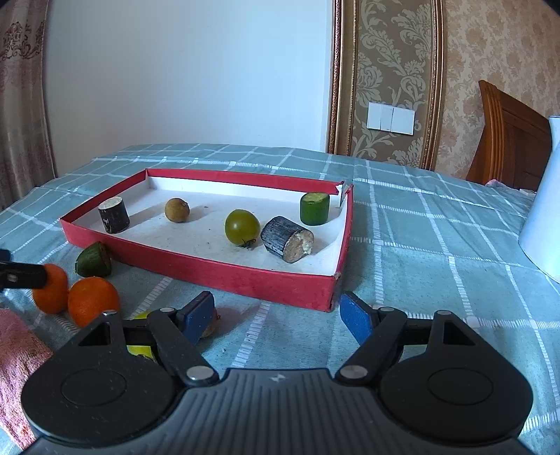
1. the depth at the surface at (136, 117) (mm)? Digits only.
840
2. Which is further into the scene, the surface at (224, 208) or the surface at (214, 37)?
surface at (214, 37)
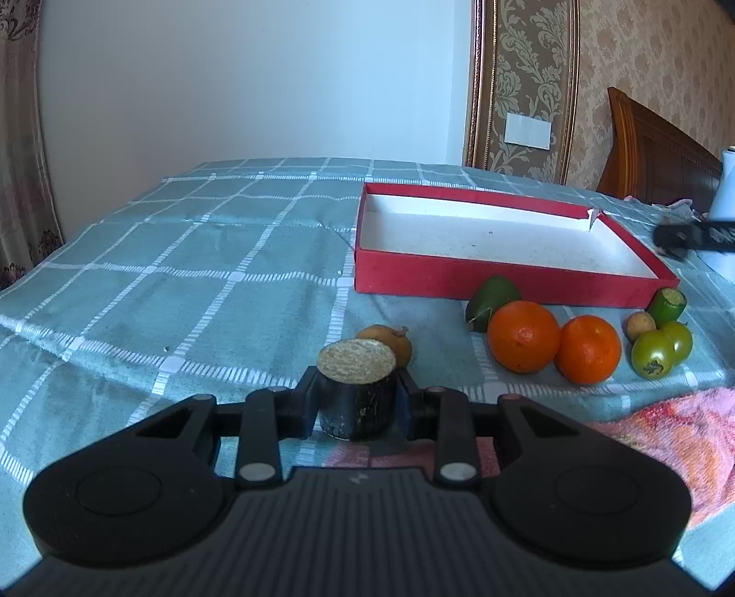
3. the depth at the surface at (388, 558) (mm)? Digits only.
39
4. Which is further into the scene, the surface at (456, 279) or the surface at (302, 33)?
surface at (302, 33)
